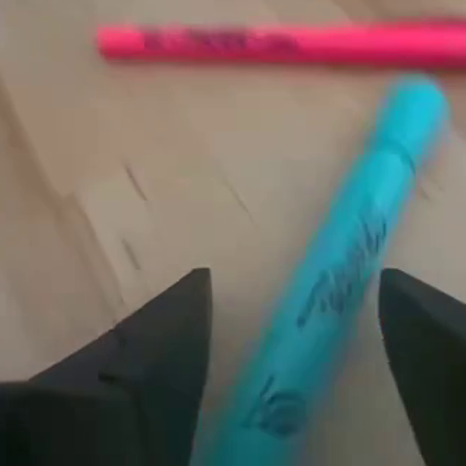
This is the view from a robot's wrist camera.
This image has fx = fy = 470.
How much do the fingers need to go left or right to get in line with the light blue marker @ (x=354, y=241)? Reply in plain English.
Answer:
For the light blue marker @ (x=354, y=241): 0.5 inches right.
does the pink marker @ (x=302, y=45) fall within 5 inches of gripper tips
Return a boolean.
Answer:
true
